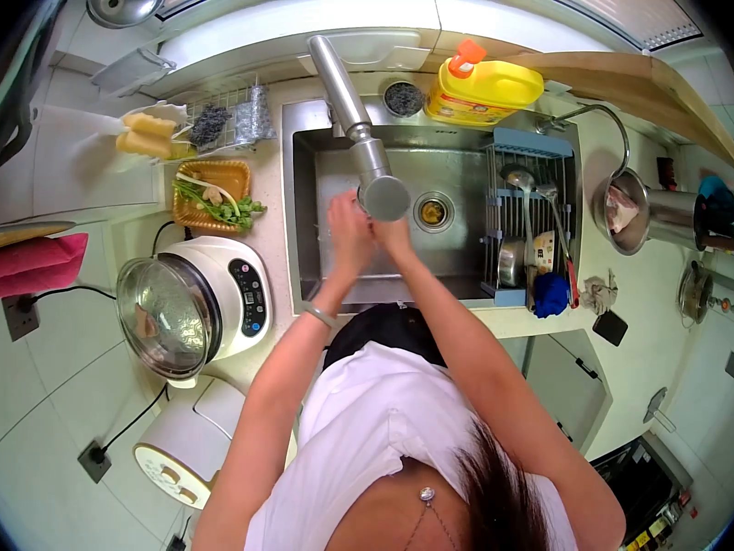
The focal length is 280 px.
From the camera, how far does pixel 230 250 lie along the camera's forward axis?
49.2 centimetres

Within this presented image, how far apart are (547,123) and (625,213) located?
299 millimetres

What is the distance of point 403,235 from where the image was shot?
429 millimetres

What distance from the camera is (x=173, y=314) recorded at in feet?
1.523

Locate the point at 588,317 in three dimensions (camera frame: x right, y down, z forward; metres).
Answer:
(0.590, 0.101, 0.573)

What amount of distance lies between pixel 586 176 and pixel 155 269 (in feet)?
3.197

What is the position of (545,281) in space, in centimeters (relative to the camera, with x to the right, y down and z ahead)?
(36.5, 0.7, 49.3)

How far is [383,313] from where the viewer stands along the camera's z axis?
18.49 inches

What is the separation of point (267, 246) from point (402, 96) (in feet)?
1.281

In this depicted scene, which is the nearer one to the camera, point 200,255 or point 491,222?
point 200,255

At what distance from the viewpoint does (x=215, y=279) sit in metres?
0.486

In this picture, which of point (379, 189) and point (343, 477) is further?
point (343, 477)

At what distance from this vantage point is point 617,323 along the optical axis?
0.569 meters

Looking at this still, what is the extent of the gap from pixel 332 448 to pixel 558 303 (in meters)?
0.520

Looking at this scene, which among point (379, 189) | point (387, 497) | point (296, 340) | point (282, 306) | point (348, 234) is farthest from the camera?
point (282, 306)

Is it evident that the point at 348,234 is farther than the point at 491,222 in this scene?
No

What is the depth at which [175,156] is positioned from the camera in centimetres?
40.7

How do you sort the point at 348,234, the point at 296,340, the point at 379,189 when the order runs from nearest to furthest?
the point at 379,189 < the point at 296,340 < the point at 348,234

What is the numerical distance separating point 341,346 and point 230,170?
412 mm

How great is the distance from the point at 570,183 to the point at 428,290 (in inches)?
19.13

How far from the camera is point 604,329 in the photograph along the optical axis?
576 millimetres

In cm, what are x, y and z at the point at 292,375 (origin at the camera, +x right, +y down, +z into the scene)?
(-9.8, 13.0, 34.7)

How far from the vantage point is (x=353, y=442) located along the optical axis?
25.0cm
